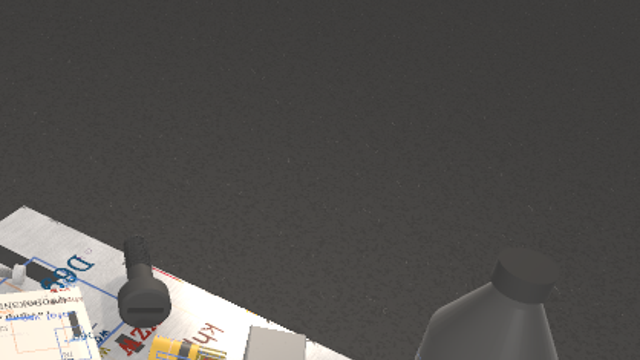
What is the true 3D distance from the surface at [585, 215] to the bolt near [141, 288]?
7.5 feet
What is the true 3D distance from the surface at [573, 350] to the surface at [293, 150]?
3.3 feet
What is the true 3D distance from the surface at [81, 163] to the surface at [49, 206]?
0.8 feet
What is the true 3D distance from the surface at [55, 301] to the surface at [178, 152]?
6.5 feet
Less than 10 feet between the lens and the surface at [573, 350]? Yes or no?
Yes
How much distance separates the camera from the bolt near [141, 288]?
1.9 feet
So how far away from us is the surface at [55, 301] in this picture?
1.8 feet
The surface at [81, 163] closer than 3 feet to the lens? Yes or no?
No
